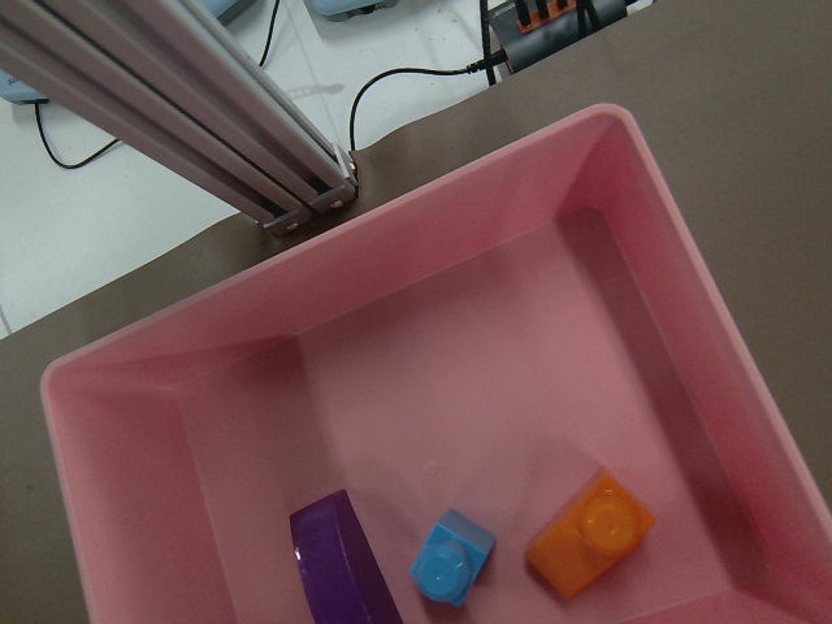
Query: How wide is the tiny blue brick at x=451, y=558, so I know how far to open the claw?
(A) 18 millimeters
(B) 31 millimeters
Result: (B) 31 millimeters
Query: What's the camera depth reading for the tiny blue brick at x=451, y=558?
(A) 171 millimeters
(B) 293 millimeters
(C) 502 millimeters
Result: (B) 293 millimeters
